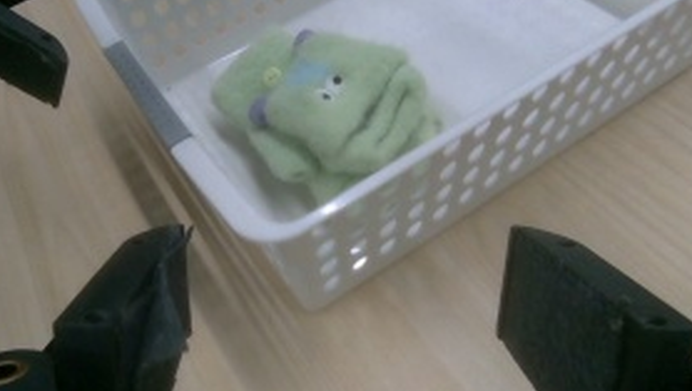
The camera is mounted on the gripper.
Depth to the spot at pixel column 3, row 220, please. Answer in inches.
12 in
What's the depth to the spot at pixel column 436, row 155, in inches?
8 in
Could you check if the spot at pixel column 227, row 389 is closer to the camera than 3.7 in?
no
